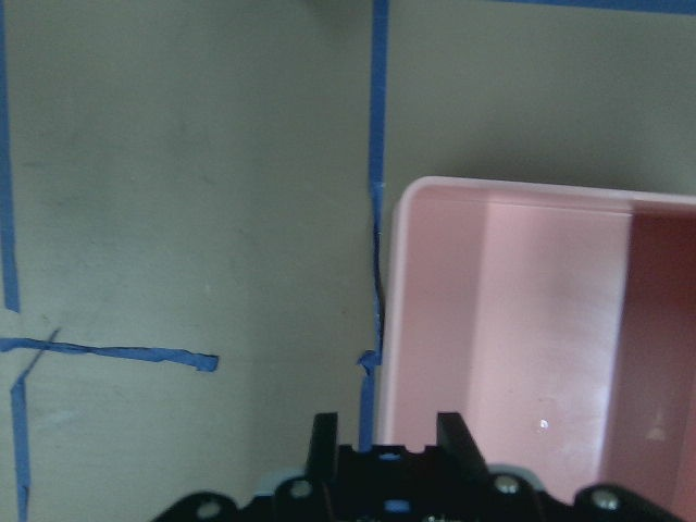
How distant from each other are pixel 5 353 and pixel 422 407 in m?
0.28

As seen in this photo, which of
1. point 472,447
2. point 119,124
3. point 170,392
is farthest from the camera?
point 170,392

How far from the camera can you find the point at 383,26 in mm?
317

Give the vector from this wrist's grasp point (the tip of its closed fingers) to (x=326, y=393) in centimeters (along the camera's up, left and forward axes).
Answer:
(-3.2, 2.8, 18.8)

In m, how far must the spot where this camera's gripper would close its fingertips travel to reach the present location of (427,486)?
0.04

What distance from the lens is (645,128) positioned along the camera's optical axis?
0.33 meters

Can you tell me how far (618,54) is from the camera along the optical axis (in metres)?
0.32

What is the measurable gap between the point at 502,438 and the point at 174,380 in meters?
0.23

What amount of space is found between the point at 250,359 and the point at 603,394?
24.7cm

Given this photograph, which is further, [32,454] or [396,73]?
[32,454]

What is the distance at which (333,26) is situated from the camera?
12.44 inches

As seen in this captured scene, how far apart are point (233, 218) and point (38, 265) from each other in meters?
0.13

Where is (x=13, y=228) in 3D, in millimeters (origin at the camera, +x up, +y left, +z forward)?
(22, 218, 327)

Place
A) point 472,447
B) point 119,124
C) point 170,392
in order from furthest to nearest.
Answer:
point 170,392
point 119,124
point 472,447

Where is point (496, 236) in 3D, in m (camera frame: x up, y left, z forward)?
(0.017, -0.097, 0.335)

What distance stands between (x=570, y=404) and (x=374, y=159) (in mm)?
218

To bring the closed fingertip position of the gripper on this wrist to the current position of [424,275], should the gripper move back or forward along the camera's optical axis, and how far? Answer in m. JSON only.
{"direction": "forward", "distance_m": 0.176}

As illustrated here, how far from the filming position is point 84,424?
1.138 feet

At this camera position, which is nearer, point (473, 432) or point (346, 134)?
point (346, 134)

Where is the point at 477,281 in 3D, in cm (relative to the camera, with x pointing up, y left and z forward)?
(-1.2, -8.6, 33.9)

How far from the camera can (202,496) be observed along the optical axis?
0.349 feet

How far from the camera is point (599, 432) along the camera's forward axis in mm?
358

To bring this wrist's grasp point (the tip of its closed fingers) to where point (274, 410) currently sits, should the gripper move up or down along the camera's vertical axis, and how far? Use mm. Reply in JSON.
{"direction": "down", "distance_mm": 45}

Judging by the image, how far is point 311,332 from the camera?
0.34m

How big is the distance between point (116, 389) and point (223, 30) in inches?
9.71

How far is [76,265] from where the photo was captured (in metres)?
0.33
